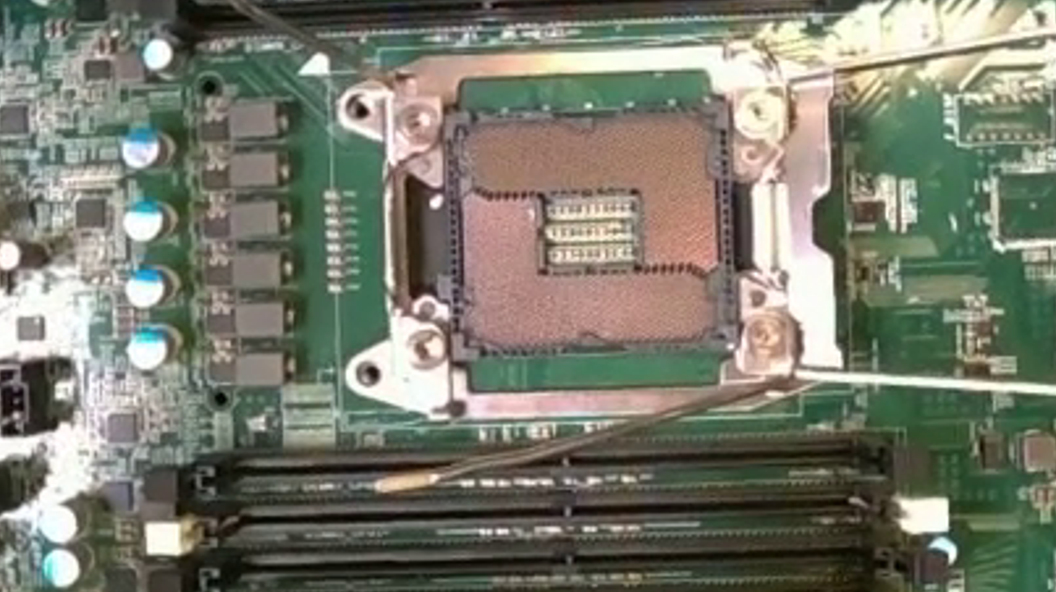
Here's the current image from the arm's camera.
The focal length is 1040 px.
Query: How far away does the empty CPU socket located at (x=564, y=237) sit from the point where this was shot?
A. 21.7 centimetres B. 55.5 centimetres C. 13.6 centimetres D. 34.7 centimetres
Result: A. 21.7 centimetres
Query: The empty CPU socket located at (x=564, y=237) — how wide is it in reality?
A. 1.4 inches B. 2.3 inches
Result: B. 2.3 inches
